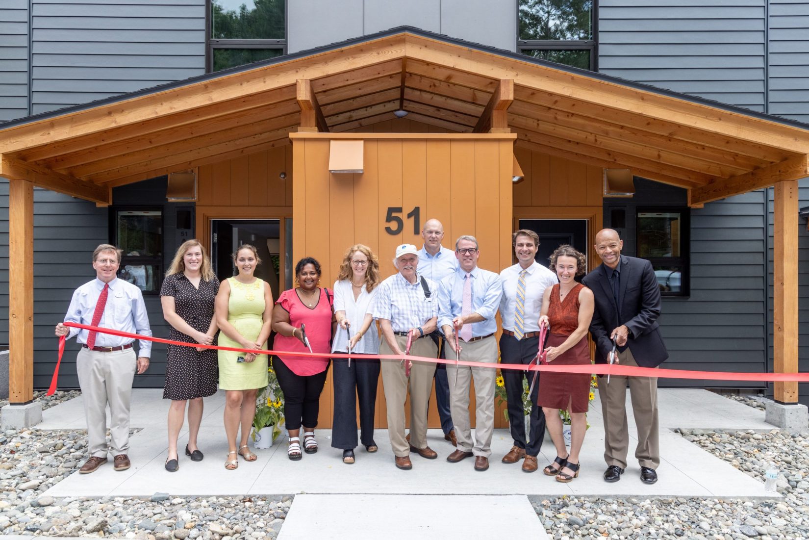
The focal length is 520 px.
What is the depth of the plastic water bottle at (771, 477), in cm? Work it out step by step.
Edges: (772, 462), (769, 491)
Physical size: about 18.8 cm
Apparent size = sqrt((772 - 769)^2 + (491 - 462)^2) = 29 px
Distance from the camera = focal length * physical size / apparent size = 520 * 18.8 / 29 = 337.1 cm
